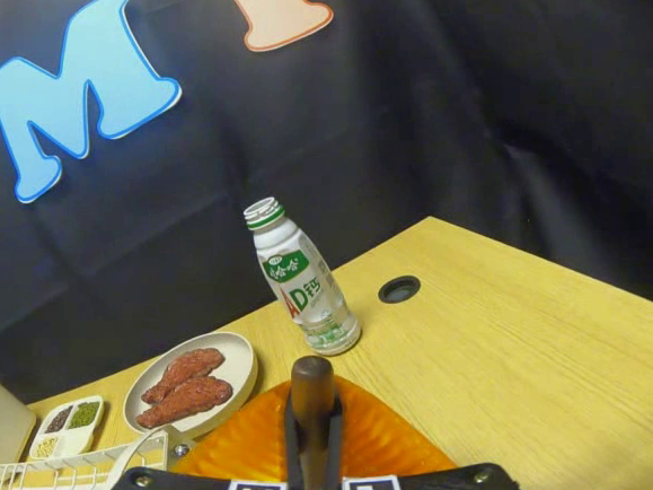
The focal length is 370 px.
The camera is separated from the small drink bottle @ 303,278 by 13.5 inches.
distance from the small drink bottle @ 303,278 to the spoon @ 311,396 is roughly 9.3 inches
Of the spoon @ 311,396 and the table @ 540,381, the shallower in depth is the spoon.
The small drink bottle @ 303,278 measures 2.3 inches across.
